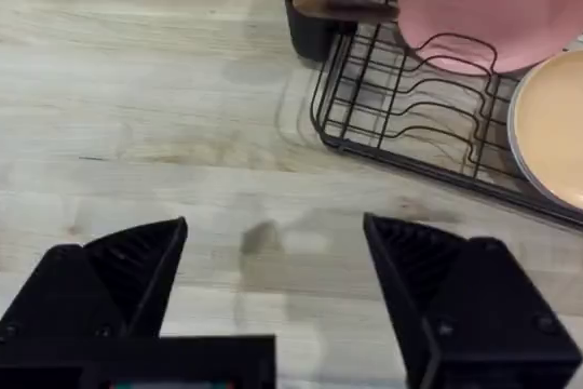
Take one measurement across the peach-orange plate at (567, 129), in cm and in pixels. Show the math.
True size: about 15.7 cm
Edges: (558, 54), (558, 202)
Size in pixels = 202 - 54 = 148 px
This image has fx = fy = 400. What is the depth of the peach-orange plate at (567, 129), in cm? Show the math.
Depth = focal length * true size / size in pixels = 400 * 15.7 / 148 = 42.4 cm
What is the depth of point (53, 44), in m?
0.49
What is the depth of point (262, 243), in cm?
44.5
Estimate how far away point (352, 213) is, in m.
0.45
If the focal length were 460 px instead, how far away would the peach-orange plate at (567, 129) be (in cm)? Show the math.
Depth = focal length * true size / size in pixels = 460 * 15.7 / 148 = 48.8 cm
